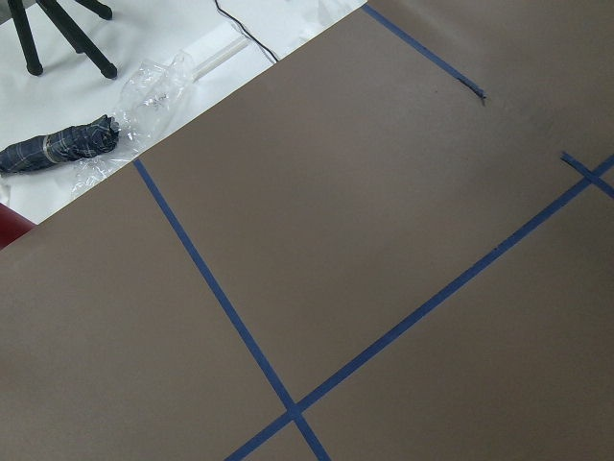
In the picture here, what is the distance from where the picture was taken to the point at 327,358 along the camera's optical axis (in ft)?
1.507

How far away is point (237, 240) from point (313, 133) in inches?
6.76

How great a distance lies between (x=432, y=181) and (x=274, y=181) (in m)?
0.191

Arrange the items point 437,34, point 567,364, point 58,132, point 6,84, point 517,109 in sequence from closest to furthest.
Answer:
1. point 567,364
2. point 517,109
3. point 437,34
4. point 58,132
5. point 6,84

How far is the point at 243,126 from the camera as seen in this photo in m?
0.609

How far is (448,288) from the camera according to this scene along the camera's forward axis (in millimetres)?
466

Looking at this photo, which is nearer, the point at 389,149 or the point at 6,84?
the point at 389,149

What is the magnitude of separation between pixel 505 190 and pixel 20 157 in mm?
763

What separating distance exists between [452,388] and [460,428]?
0.035 meters

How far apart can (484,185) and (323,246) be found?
194 millimetres

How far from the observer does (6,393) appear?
51.0 cm

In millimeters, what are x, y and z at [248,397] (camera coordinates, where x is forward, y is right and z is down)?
(458, -60, 168)

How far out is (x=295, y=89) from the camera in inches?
24.36

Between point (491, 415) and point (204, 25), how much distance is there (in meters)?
0.824

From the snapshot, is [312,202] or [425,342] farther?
[312,202]

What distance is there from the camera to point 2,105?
0.884 metres

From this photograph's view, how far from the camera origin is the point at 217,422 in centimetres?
45.3

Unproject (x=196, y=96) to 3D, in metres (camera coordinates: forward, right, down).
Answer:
(0.789, -0.197, -0.242)

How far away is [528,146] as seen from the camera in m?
0.515

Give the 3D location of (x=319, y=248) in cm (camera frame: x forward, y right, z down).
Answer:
(51.2, 1.4, 1.7)

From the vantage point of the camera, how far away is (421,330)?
1.487 feet

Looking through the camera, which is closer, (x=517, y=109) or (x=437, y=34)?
(x=517, y=109)

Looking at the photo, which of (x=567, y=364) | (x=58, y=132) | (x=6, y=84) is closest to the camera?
(x=567, y=364)
